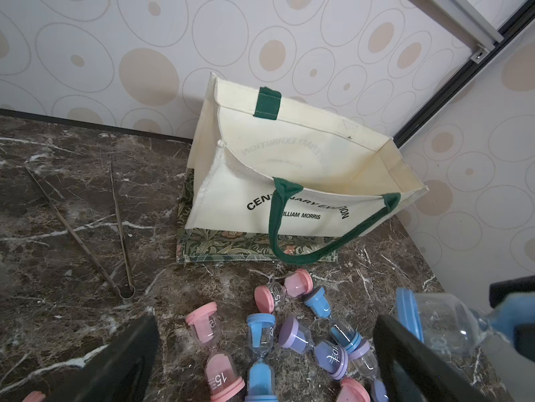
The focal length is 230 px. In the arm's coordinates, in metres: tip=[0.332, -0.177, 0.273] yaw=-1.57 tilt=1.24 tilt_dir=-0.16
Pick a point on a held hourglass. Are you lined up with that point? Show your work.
Held hourglass: at (433, 323)
Going straight down, the gripper lands at: (175, 388)
Error right in the picture ≈ 0.124 m
Error up in the picture ≈ 0.017 m
Picture right, in the arm's axes = (cos(yaw), sin(yaw)) = (cos(-1.57), sin(-1.57)) = (0.001, -1.000)
Picture up, in the arm's axes = (-sin(yaw), cos(yaw)) = (1.000, 0.001)
Move = error right × picture right + error up × picture up = 0.124 × (0.001, -1.000) + 0.017 × (1.000, 0.001) = (0.017, -0.124) m
Goal = tip + move = (0.332, -0.177) + (0.017, -0.124) = (0.349, -0.301) m
Length of the move = √(0.017² + (-0.124)²) = 0.125 m
Lined up (within 0.02 m)? 0.125 ≥ 0.02, so no
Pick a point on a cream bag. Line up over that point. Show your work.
Cream bag: at (294, 163)
Going straight down, the gripper lands at: (175, 388)
Error right in the picture ≈ 0.122 m
Error up in the picture ≈ 0.314 m
Picture right, in the arm's axes = (cos(yaw), sin(yaw)) = (cos(-1.57), sin(-1.57)) = (0.001, -1.000)
Picture up, in the arm's axes = (-sin(yaw), cos(yaw)) = (1.000, 0.001)
Move = error right × picture right + error up × picture up = 0.122 × (0.001, -1.000) + 0.314 × (1.000, 0.001) = (0.314, -0.122) m
Goal = tip + move = (0.332, -0.177) + (0.314, -0.122) = (0.646, -0.299) m
Length of the move = √(0.314² + (-0.122)²) = 0.337 m
Lined up before the move (within 0.02 m)? 0.337 ≥ 0.02, so no
